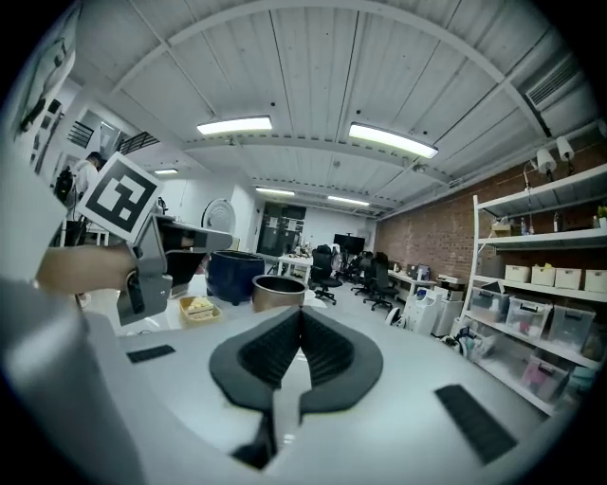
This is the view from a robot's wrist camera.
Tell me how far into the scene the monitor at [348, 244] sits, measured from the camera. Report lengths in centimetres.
501 centimetres
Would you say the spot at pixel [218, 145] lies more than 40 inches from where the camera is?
yes
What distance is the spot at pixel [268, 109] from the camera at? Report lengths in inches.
65 inches
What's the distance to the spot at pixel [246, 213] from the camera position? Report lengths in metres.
4.55 metres
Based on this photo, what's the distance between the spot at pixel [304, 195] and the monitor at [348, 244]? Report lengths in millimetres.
2333 millimetres
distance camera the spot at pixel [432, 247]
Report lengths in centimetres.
248 centimetres
